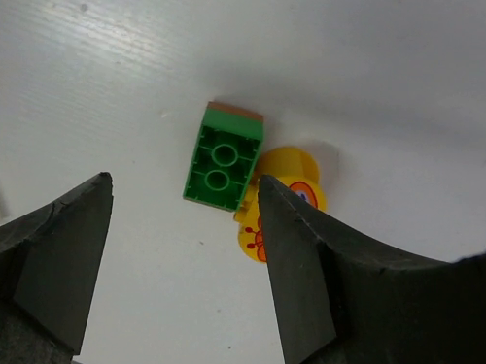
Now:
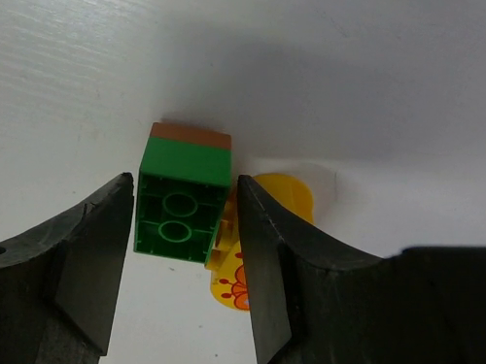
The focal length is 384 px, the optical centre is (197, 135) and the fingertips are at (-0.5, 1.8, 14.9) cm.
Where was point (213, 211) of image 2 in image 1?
[247, 164]
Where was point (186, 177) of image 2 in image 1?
[233, 131]
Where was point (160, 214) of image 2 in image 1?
[207, 164]
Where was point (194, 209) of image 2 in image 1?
[235, 159]
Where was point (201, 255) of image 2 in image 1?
[234, 203]
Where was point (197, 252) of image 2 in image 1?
[231, 200]
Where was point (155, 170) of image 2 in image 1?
[211, 124]
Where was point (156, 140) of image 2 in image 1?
[211, 110]
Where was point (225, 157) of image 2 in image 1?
[259, 127]
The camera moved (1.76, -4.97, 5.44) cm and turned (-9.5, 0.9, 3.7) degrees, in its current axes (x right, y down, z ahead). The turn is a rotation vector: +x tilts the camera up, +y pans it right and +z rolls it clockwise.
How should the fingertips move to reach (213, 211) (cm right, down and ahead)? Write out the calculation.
In image 1: (247, 164)
Lens distortion: small
With the camera's turn undone = (247, 164) rotated by (9.5, -0.9, -3.7) degrees = (241, 97)
Shift in y = 97 - 211 = -114 px
Pixels from centre = 97 - 135 = -38 px
Depth = (focal length · move down - pixels from centre · move ahead) / shift = (384 · (-4.97) - (-38) · 5.44) / (-114) = (-1908.48 - (-206.72)) / (-114) = -1701.76 / (-114) = 14.9 cm
Right of the camera = (x - centre x) · depth / focal length = (213 - 197) · 14.9 / 384 = 0.6 cm
Down from the camera = (y - centre y) · depth / focal length = (211 - 135) · 14.9 / 384 = 2.9 cm
From the fingertips = (right, down, depth) - fingertips = (0.6, 2.9, 14.9) - (-0.5, 1.8, 14.9) = (1.1, 1.1, 0.0) cm
Between the fingers? yes
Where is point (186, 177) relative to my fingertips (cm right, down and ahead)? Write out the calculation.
In image 1: (233, 131)
Lens distortion: small
With the camera's turn undone = (233, 131) rotated by (9.5, -0.9, -3.7) degrees = (225, 65)
Shift in y = 65 - 177 = -112 px
Pixels from centre = 65 - 135 = -70 px
Depth = (focal length · move down - pixels from centre · move ahead) / shift = (384 · (-4.97) - (-70) · 5.44) / (-112) = (-1908.48 - (-380.8)) / (-112) = -1527.68 / (-112) = 13.6 cm
Right of the camera = (x - centre x) · depth / focal length = (186 - 197) · 13.6 / 384 = -0.4 cm
Down from the camera = (y - centre y) · depth / focal length = (177 - 135) · 13.6 / 384 = 1.5 cm
From the fingertips = (right, down, depth) - fingertips = (-0.4, 1.5, 13.6) - (-0.5, 1.8, 14.9) = (0.1, -0.3, -1.3) cm
Between the fingers? maybe
